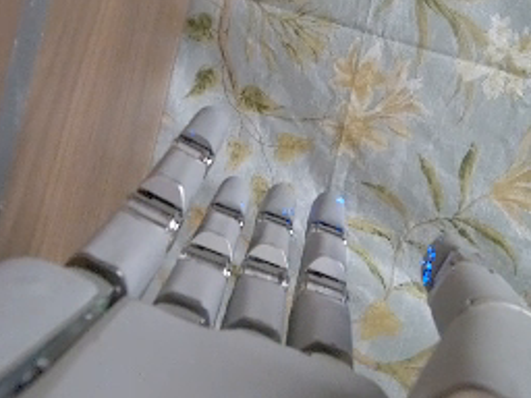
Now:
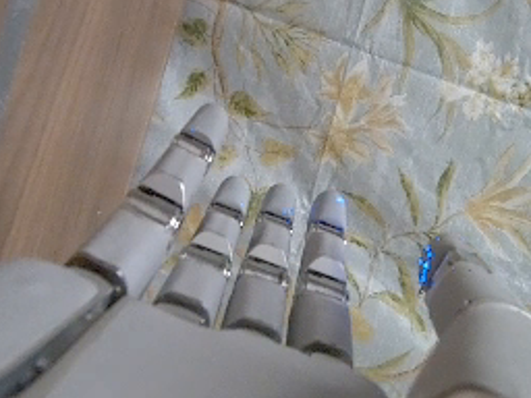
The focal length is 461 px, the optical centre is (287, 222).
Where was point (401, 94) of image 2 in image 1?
[417, 77]
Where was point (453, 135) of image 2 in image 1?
[473, 116]
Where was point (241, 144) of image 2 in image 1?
[254, 140]
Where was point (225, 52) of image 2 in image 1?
[232, 47]
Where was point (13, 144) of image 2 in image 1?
[35, 141]
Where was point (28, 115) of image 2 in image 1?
[48, 110]
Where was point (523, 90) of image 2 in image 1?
out of view
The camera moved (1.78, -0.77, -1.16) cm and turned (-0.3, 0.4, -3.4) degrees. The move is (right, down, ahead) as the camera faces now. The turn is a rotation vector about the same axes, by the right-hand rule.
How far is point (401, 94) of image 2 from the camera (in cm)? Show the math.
In image 1: (417, 77)
Lens distortion: small, but non-square pixels can throw off triangulation
Estimated depth ~ 47.3 cm
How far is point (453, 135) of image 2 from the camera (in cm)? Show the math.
In image 1: (473, 116)
Lens distortion: small, but non-square pixels can throw off triangulation
Estimated depth ~ 48.1 cm
